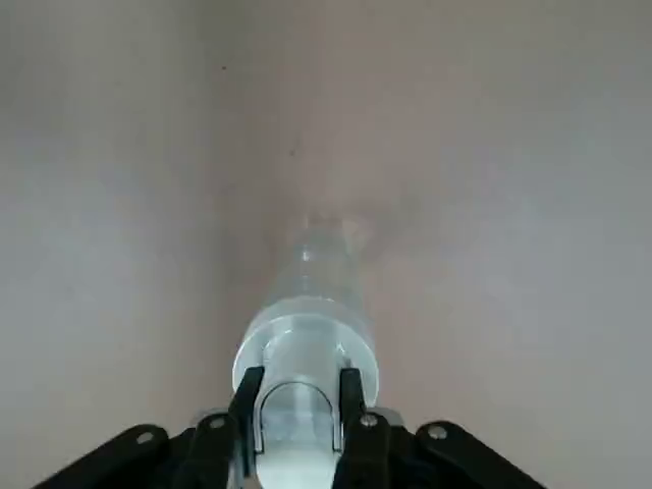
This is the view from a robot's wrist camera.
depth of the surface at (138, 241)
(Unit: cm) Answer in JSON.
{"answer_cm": 41.3}
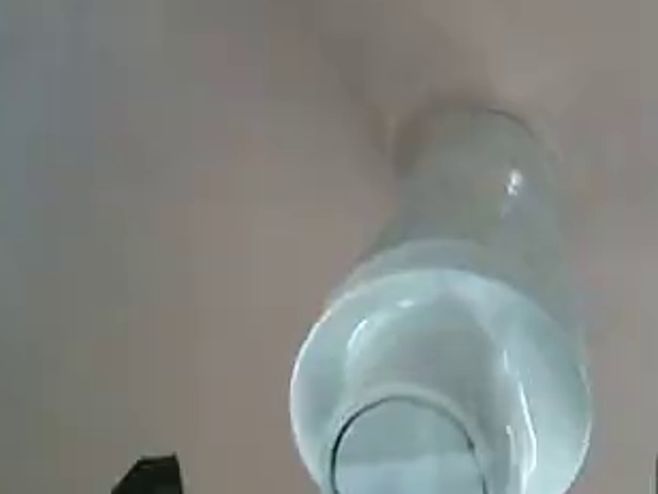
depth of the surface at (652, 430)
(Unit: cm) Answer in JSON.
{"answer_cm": 39.0}
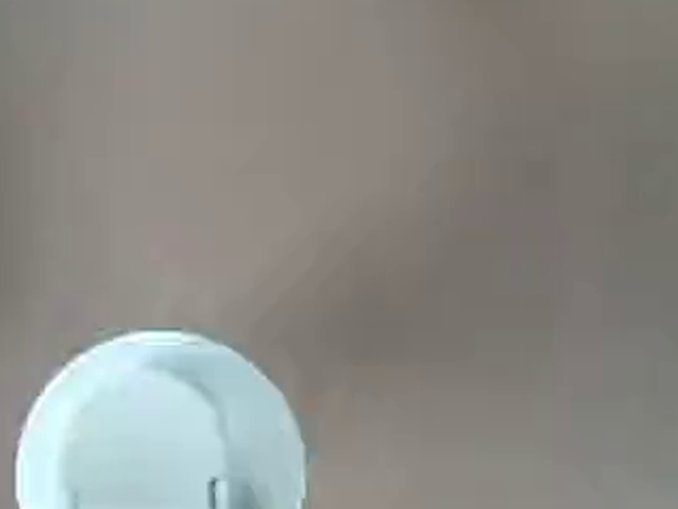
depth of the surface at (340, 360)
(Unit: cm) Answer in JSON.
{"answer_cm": 39.4}
